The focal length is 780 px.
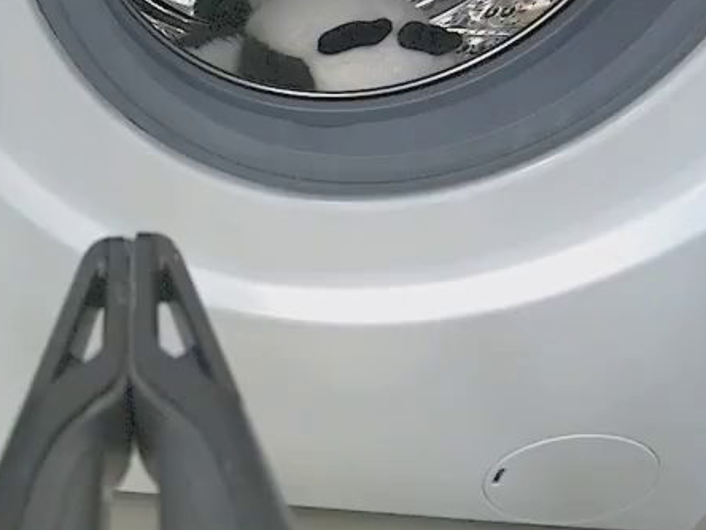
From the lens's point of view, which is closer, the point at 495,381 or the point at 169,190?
the point at 169,190

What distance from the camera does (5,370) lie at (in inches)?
19.17

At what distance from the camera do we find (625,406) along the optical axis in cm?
55.8

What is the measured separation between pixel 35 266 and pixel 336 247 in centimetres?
17.6

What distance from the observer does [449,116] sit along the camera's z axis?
45.6cm

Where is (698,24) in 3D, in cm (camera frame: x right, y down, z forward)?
(15.5, -11.2, 40.4)

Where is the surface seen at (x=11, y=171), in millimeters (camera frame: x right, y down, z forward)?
(-185, -50, 400)

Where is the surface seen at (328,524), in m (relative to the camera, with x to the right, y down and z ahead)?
(-0.022, 0.197, 0.628)

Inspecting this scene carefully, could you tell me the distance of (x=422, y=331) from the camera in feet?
1.62

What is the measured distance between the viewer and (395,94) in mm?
494

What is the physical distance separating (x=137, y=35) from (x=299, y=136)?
0.11 m

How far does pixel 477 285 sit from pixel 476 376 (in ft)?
0.22

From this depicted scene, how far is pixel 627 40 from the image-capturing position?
414 millimetres

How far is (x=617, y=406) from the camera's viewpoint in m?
0.56

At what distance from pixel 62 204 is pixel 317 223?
146 mm

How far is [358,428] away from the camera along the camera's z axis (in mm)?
553

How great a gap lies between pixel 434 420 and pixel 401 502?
0.10 metres

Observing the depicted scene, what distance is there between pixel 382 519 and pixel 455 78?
1.143 ft

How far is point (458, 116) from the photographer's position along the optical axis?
453 millimetres
